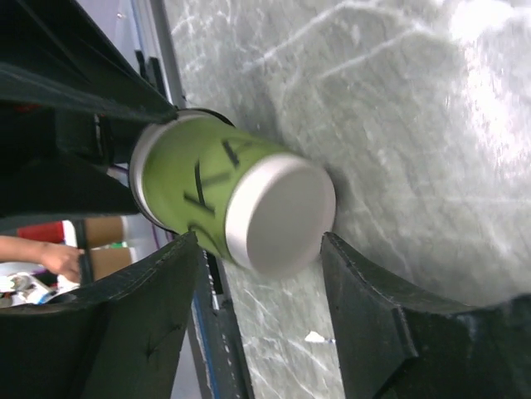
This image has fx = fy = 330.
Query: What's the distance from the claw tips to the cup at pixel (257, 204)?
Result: Estimated at 19 mm.
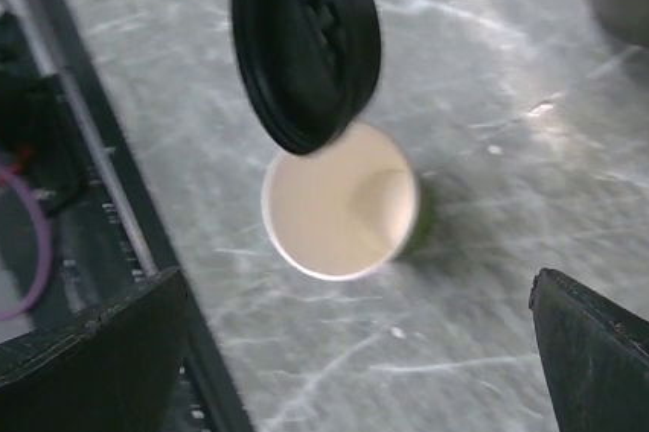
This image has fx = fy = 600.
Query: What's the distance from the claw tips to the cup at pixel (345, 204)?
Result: Estimated at 288 mm.
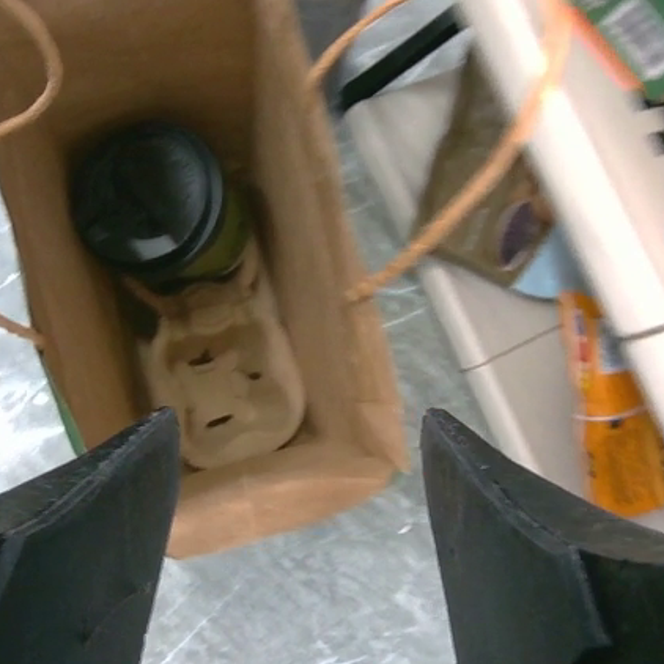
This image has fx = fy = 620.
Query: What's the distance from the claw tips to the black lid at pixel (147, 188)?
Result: Estimated at 235 mm.
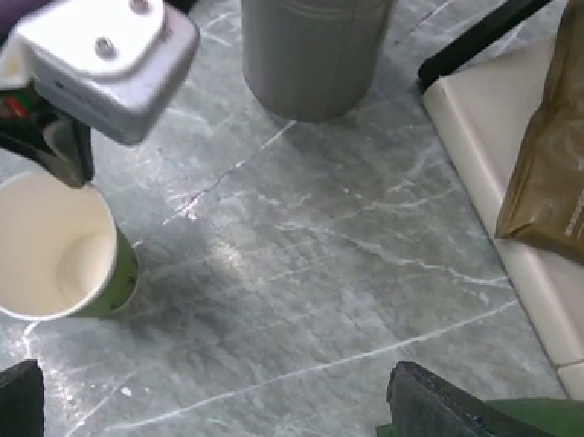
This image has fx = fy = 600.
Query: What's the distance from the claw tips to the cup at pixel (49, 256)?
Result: Estimated at 299 mm.
